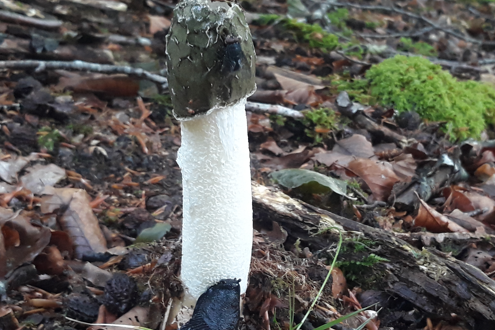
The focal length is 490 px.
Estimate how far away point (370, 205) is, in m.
0.358
